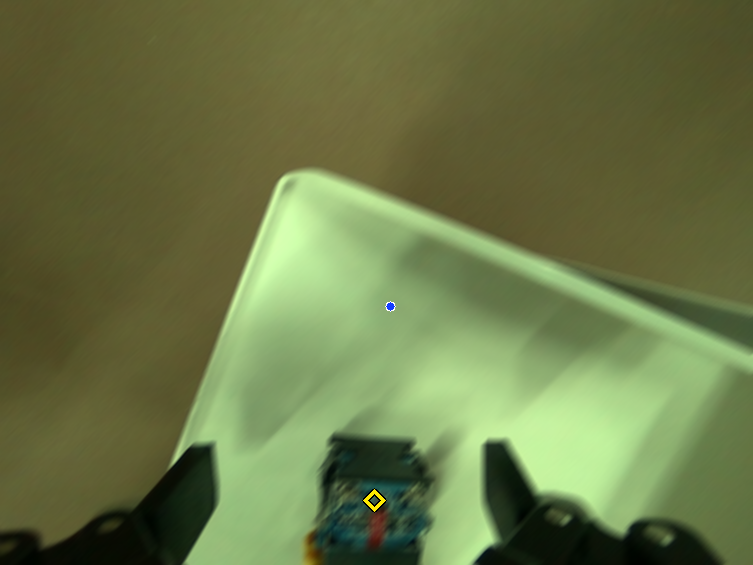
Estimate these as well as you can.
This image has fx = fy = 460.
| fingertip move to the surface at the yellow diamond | right 9 mm, down 12 mm, back 13 mm |
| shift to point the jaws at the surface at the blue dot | right 15 mm, up 50 mm |
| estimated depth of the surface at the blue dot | 174 mm |
